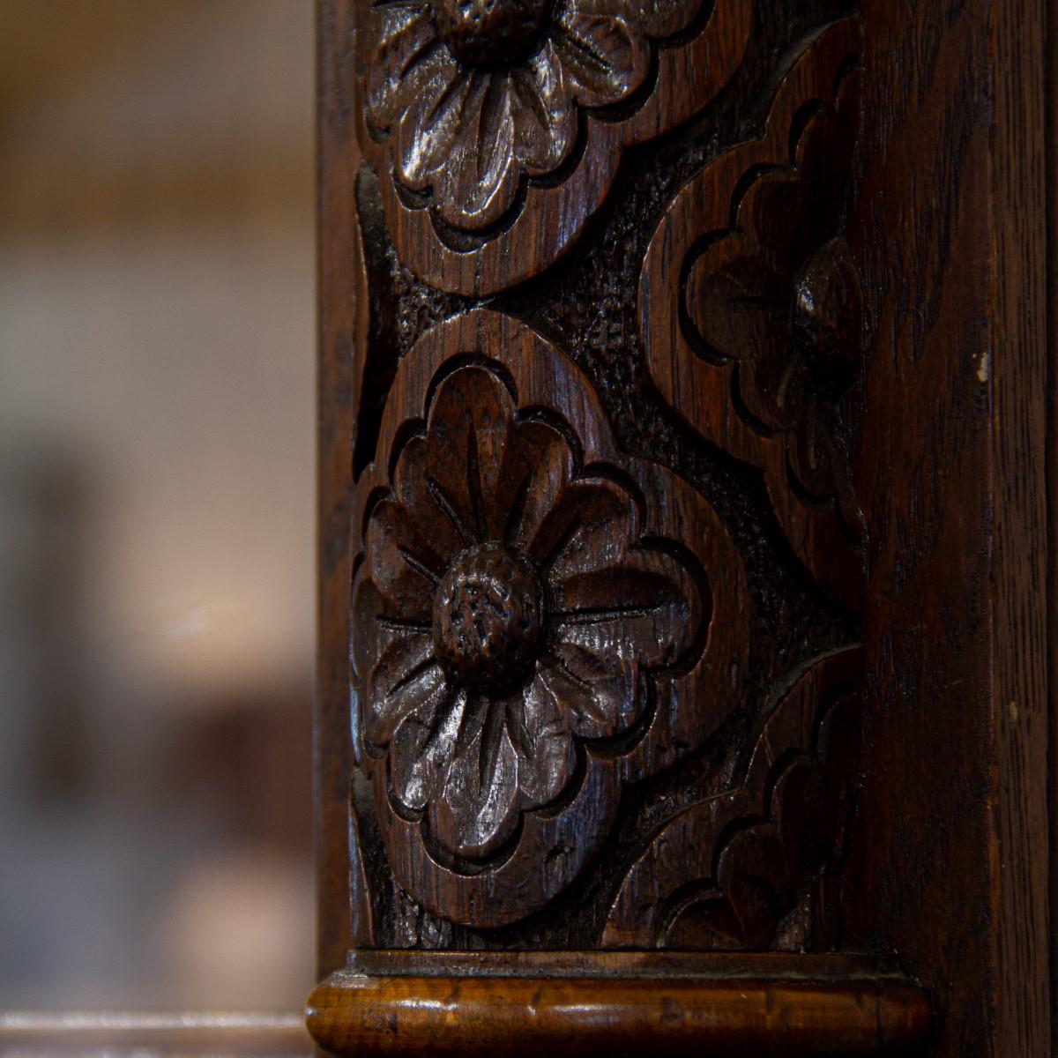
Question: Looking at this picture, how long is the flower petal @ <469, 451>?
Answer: 2.2 cm

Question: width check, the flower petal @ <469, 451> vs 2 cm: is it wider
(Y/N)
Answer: N

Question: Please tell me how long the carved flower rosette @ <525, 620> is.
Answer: 7.1 cm

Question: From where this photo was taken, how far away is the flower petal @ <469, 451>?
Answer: 26.4 cm

